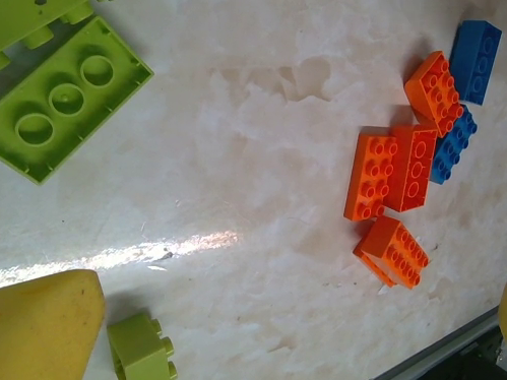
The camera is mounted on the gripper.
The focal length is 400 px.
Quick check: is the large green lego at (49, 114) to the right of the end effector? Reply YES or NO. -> NO
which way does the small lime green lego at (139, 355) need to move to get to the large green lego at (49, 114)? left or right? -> left
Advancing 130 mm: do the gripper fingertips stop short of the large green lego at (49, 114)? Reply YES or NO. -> NO
